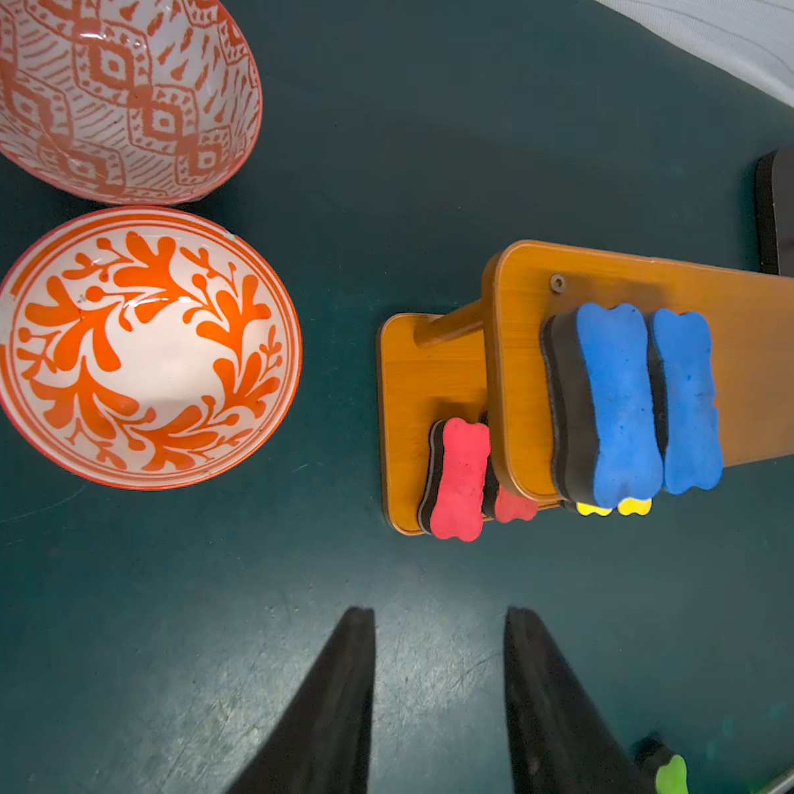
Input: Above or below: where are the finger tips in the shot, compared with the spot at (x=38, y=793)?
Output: Above.
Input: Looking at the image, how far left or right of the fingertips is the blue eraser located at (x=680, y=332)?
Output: Right 9.9 centimetres.
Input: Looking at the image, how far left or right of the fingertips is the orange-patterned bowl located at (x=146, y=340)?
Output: Left 14.9 centimetres.
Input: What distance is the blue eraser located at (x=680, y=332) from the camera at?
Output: About 18.3 centimetres.
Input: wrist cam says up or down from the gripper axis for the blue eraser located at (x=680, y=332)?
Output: Up.
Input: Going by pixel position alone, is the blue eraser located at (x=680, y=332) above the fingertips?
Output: Yes.
